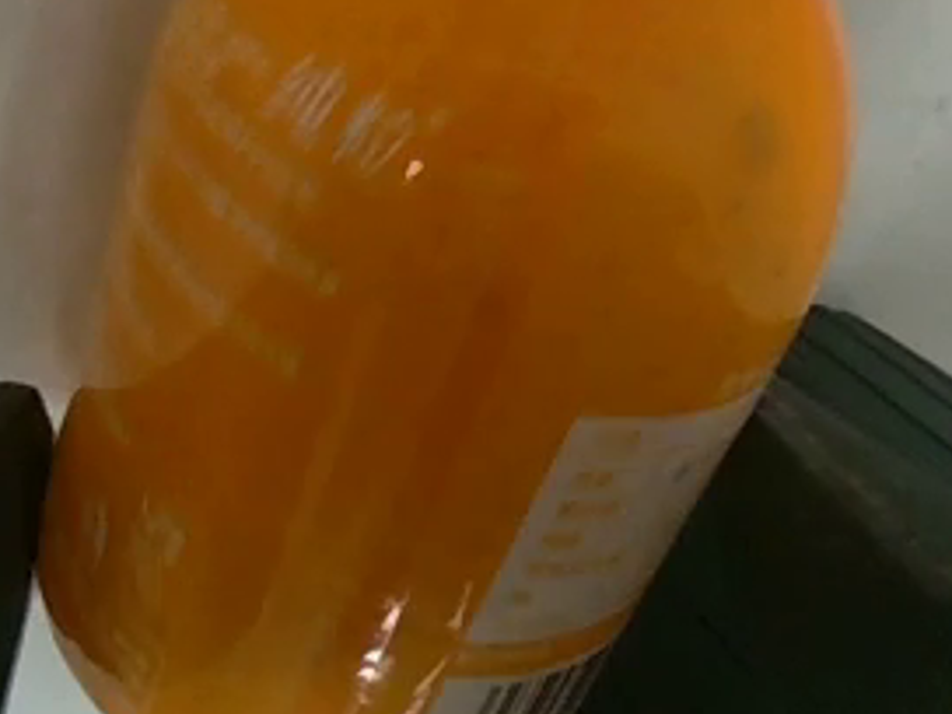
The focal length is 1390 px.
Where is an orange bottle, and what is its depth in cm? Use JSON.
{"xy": [481, 194], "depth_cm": 9.4}
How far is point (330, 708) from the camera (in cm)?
11.7
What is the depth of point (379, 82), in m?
0.10
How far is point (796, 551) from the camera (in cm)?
11.7
